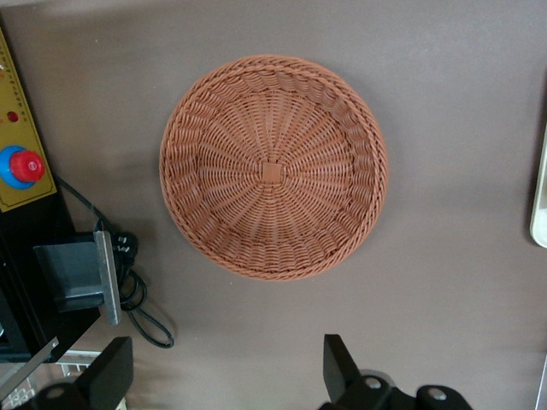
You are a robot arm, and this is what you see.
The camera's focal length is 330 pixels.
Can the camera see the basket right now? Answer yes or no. Yes
